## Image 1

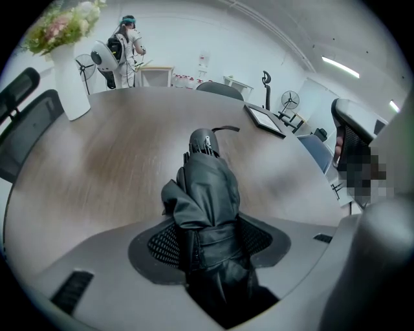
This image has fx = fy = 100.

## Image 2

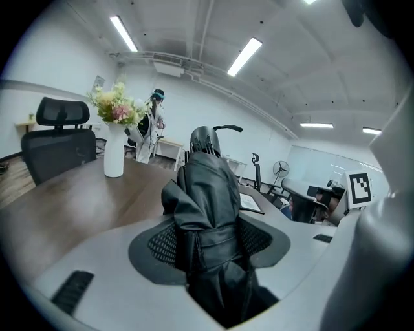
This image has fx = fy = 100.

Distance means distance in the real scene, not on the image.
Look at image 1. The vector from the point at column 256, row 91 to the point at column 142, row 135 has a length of 402 centimeters.
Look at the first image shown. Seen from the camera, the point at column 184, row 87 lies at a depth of 204 centimeters.
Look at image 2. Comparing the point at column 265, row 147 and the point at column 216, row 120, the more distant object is the point at column 265, row 147.
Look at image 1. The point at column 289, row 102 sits 305 centimeters from the camera.
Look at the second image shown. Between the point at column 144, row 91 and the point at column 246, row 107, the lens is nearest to the point at column 144, row 91.
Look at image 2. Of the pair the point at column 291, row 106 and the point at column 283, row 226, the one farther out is the point at column 291, row 106.
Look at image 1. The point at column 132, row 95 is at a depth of 27 centimeters.
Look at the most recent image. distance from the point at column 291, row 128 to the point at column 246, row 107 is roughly 262 centimeters
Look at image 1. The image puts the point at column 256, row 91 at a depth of 272 centimeters.
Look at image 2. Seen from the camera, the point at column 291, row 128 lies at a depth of 360 centimeters.
